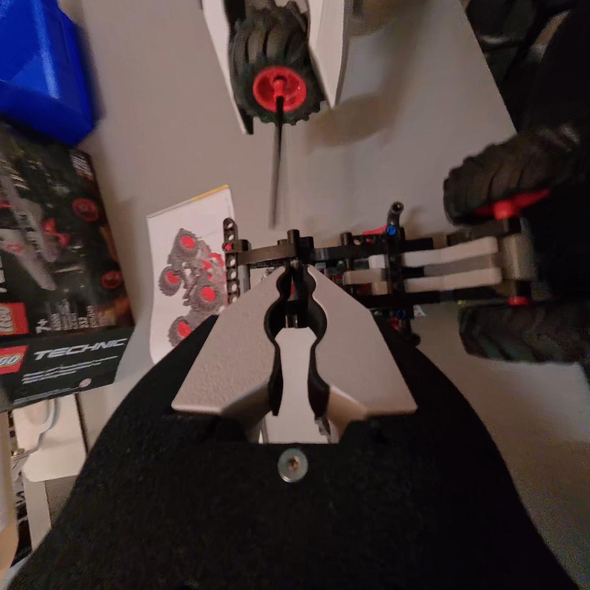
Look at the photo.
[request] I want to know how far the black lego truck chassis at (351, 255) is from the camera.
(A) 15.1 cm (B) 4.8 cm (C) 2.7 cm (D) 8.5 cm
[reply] (A)
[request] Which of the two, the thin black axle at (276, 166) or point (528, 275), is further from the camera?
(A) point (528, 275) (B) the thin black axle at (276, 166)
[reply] (B)
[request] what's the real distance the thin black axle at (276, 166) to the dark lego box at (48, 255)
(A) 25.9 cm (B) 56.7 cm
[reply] (A)
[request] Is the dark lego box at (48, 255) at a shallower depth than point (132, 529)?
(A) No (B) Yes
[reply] (A)
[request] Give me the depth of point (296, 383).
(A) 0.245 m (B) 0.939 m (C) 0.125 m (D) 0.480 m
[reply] (A)
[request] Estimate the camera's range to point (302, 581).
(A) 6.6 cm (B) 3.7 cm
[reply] (B)
